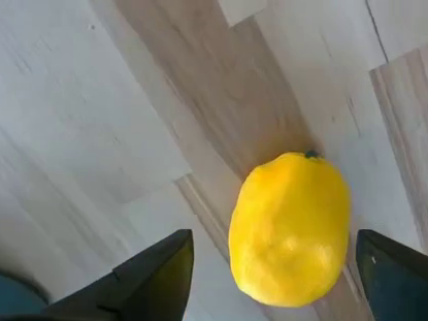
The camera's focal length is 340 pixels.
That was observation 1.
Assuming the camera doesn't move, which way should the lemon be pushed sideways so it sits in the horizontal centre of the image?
left
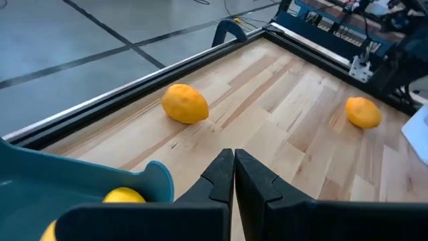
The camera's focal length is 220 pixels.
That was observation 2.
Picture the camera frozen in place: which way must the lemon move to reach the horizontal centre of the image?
right
